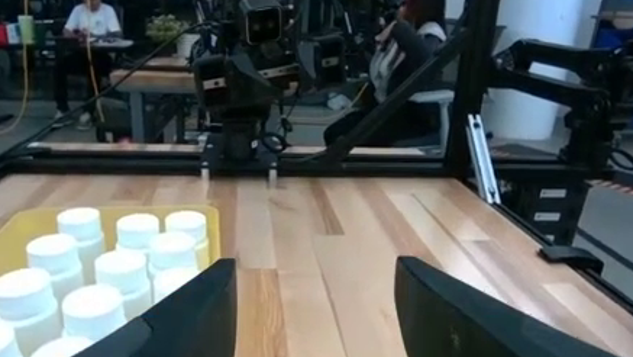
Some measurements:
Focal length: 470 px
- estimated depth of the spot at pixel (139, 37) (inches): 153.4
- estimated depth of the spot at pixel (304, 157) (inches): 30.4
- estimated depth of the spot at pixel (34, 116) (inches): 159.4
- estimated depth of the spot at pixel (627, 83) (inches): 31.1
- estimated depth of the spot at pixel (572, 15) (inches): 169.7
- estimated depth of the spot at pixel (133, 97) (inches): 80.8
